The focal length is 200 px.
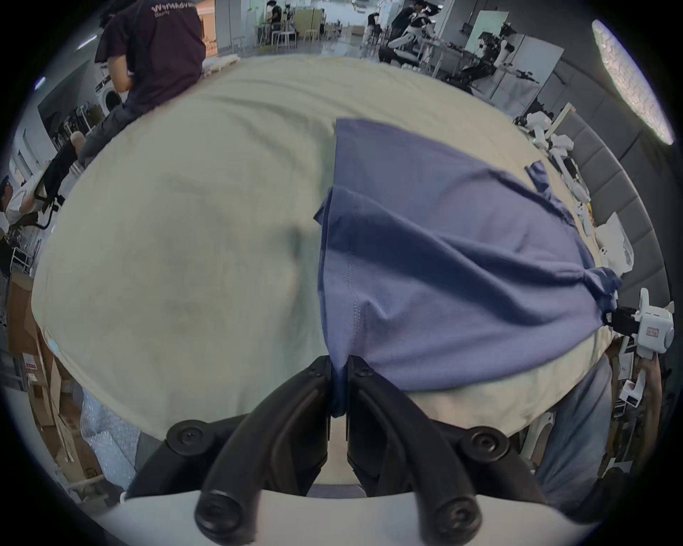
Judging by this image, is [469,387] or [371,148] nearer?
[469,387]

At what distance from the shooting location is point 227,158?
0.611ft

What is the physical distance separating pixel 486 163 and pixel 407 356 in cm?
35.5

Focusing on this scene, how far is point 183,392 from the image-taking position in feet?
0.343

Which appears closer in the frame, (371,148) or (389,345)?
(389,345)

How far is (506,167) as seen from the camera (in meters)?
0.282

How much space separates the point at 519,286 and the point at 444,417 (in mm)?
186

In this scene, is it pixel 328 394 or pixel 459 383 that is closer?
pixel 328 394

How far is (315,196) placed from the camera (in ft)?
0.580

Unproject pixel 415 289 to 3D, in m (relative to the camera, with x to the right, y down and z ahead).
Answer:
(0.064, 0.014, 0.167)

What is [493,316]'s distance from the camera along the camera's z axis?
0.174 m

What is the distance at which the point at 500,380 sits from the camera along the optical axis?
148 millimetres

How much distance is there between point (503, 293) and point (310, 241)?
20.5 cm

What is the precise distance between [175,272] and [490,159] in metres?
0.501

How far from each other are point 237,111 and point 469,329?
443 millimetres

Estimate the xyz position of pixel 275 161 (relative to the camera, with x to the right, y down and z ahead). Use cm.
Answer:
(-7.2, -12.2, 19.0)

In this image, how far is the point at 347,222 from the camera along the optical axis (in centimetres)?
16.5

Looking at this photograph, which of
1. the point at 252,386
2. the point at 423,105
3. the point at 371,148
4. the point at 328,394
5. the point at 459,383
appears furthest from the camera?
the point at 423,105

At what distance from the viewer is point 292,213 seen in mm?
167

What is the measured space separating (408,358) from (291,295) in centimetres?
10.4

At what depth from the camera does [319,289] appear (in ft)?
0.490

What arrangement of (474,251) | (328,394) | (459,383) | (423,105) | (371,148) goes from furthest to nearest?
(423,105)
(371,148)
(474,251)
(459,383)
(328,394)

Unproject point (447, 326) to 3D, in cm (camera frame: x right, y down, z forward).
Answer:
(9.5, 4.8, 16.2)
